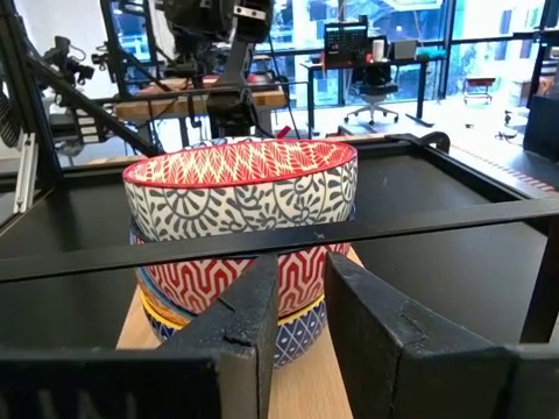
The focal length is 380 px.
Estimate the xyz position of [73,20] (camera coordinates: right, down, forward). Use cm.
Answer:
(-223.0, -205.2, 403.3)

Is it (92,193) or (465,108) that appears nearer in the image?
(92,193)

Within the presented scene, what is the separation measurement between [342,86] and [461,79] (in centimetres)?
166.0

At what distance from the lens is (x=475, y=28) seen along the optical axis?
4.857 metres

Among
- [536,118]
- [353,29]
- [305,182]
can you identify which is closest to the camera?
[305,182]

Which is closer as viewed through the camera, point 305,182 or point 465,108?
point 305,182

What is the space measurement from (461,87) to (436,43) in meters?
0.706

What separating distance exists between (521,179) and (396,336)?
3578mm

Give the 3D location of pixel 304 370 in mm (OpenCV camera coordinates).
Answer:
(14, 88, 208)

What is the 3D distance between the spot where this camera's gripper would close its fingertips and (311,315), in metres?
0.087

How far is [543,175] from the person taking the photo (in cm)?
311.6

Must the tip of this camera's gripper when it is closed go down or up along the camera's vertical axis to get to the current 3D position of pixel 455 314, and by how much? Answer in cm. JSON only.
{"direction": "down", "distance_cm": 7.2}

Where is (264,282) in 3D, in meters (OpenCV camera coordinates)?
(-0.003, 0.016, 0.083)

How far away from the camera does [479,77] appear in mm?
5036

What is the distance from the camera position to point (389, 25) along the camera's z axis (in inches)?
190.85

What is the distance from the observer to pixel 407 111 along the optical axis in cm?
514.3

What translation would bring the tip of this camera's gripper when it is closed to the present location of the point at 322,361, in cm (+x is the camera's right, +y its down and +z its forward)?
(1.5, 6.7, 10.4)

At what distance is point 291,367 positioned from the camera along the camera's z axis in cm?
21.0

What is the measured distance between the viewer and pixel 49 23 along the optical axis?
401.7 cm

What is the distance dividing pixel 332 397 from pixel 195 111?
5.965ft

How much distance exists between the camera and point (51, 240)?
1.875 ft

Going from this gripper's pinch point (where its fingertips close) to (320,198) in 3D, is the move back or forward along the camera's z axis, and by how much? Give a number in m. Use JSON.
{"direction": "forward", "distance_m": 0.052}

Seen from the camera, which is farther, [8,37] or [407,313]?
[8,37]

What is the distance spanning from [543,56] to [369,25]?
6.205 feet

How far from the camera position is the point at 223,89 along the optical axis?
0.659 metres

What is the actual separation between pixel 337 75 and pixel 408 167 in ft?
14.522

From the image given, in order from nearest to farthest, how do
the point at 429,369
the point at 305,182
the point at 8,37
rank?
the point at 429,369, the point at 305,182, the point at 8,37
